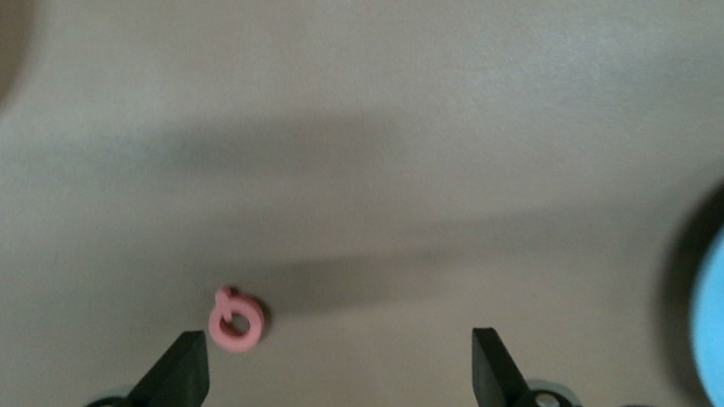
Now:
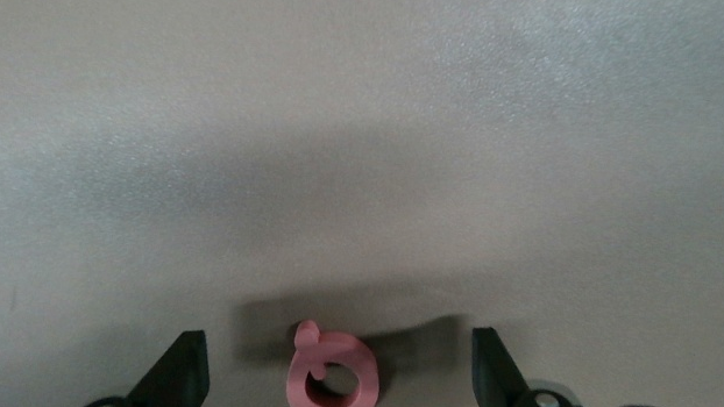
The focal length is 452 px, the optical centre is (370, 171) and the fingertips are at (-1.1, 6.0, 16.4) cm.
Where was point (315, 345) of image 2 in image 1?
[226, 301]
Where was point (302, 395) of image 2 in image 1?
[217, 329]
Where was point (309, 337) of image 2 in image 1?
[223, 296]
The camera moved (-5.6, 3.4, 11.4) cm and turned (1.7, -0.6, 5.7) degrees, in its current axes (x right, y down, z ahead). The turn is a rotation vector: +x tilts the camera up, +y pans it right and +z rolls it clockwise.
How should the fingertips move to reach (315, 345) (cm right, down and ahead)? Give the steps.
In image 1: (226, 301)
Lens distortion: small
With the camera's turn undone = (226, 301) rotated by (-1.7, 0.6, -5.7) degrees = (244, 329)
Shift in x = 244 − 315 = -71 px
Pixels from centre = 244 − 370 = -126 px
Depth = (focal length × move right − pixels from centre × move ahead) ÷ shift = (452 × (-5.6) − (-126) × 11.4) ÷ (-71) = (-2531.2 − (-1436.4)) ÷ (-71) = -1094.8 ÷ (-71) = 15.4 cm
Right of the camera = (x − centre x) × depth ÷ focal length = (315 − 370) × 15.4 ÷ 452 = -1.9 cm
Down from the camera = (y − centre y) × depth ÷ focal length = (345 − 171) × 15.4 ÷ 452 = 5.9 cm
From the fingertips = (right, down, depth) − fingertips = (-1.9, 5.9, 15.4) − (-1.1, 6.0, 16.4) = (-0.8, -0.1, -1.0) cm
Would closing now pinch that exact spot? yes
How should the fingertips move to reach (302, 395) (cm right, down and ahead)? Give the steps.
In image 1: (217, 329)
Lens distortion: small
With the camera's turn undone = (217, 329) rotated by (-1.7, 0.6, -5.7) degrees = (238, 358)
Shift in x = 238 − 302 = -64 px
Pixels from centre = 238 − 370 = -132 px
Depth = (focal length × move right − pixels from centre × move ahead) ÷ shift = (452 × (-5.6) − (-132) × 11.4) ÷ (-64) = (-2531.2 − (-1504.8)) ÷ (-64) = -1026.4 ÷ (-64) = 16.0 cm
Right of the camera = (x − centre x) × depth ÷ focal length = (302 − 370) × 16.0 ÷ 452 = -2.4 cm
Down from the camera = (y − centre y) × depth ÷ focal length = (395 − 171) × 16.0 ÷ 452 = 7.9 cm
From the fingertips = (right, down, depth) − fingertips = (-2.4, 7.9, 16.0) − (-1.1, 6.0, 16.4) = (-1.3, 1.9, -0.4) cm
Would closing now pinch that exact spot? no
